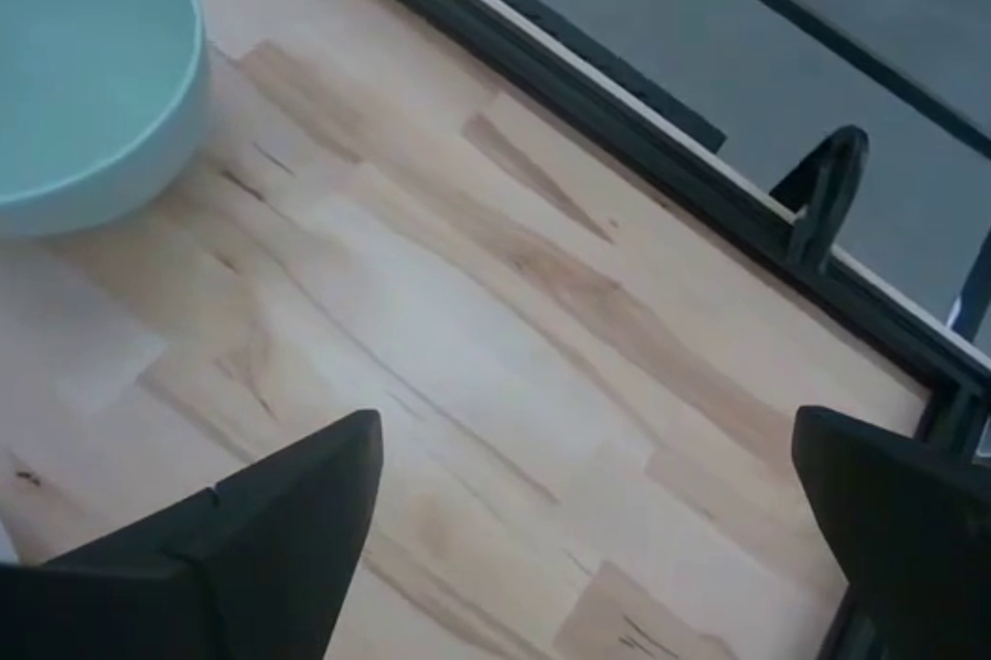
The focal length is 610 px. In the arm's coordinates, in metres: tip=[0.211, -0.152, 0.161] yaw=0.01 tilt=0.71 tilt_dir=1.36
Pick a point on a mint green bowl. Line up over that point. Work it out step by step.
Mint green bowl: at (40, 96)
Spot straight below the gripper: (481, 490)
Error right in the picture: about -0.223 m
Error up in the picture: about 0.183 m
Picture right, in the arm's axes = (cos(yaw), sin(yaw)) = (cos(0.01), sin(0.01)) = (1.000, 0.010)
Picture up, in the arm's axes = (-sin(yaw), cos(yaw)) = (-0.010, 1.000)
Move = error right * picture right + error up * picture up = -0.223 * (1.000, 0.010) + 0.183 * (-0.010, 1.000) = (-0.225, 0.181) m
Goal = tip + move = (0.211, -0.152) + (-0.225, 0.181) = (-0.014, 0.029) m
Length of the move = sqrt((-0.225)^2 + 0.181^2) = 0.289 m
Already lined up (within 0.02 m)? 0.289 >= 0.02, so no
